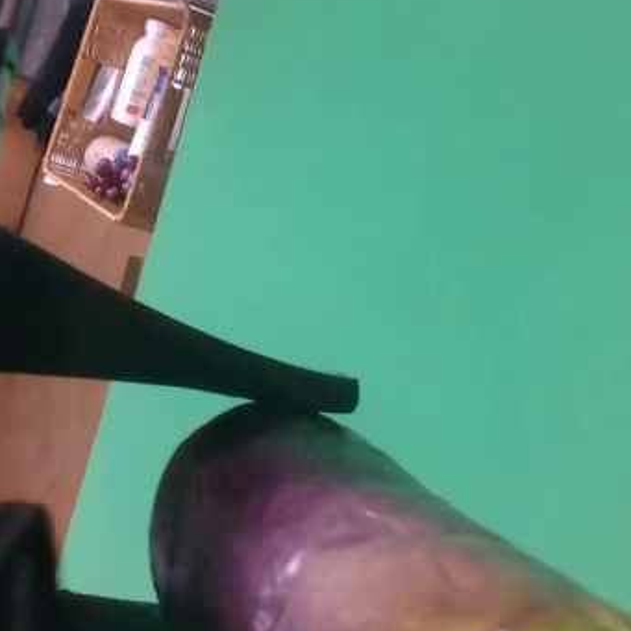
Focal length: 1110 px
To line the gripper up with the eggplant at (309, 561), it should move 0.013 m left and 0.013 m down.
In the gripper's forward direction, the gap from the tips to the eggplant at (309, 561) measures 0.011 m.
